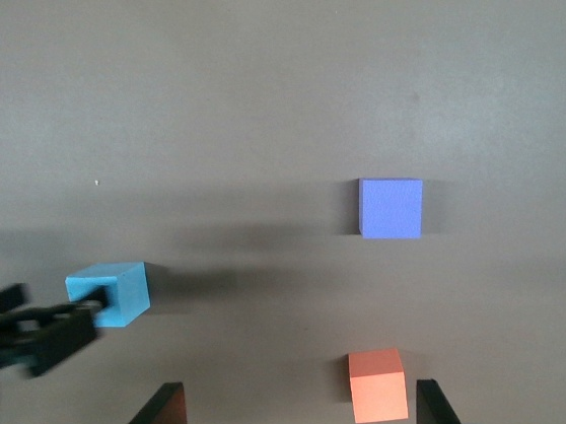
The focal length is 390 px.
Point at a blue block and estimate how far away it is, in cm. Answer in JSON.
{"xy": [125, 278], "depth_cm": 43.0}
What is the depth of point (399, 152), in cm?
44.2
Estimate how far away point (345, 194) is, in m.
0.453
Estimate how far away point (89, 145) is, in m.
0.445
